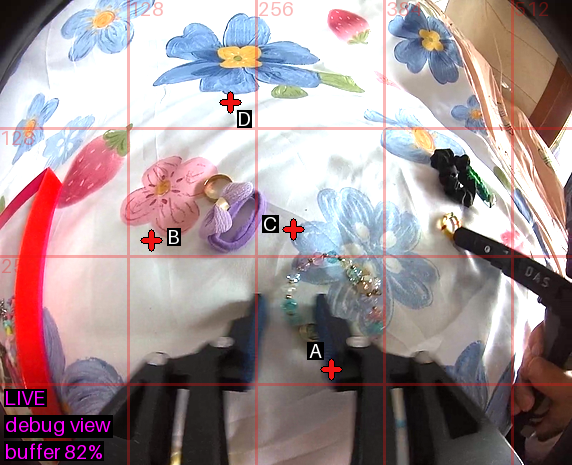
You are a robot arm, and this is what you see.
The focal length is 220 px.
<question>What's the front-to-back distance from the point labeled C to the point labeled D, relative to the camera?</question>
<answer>About 6.3 cm.</answer>
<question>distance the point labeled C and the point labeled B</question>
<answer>approx 10.0 cm</answer>
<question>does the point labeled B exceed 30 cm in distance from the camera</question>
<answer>no</answer>
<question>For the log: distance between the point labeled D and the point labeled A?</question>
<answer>It's about 26.6 cm.</answer>
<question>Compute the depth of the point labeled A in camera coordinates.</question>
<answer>Its depth is about 7.2 cm.</answer>
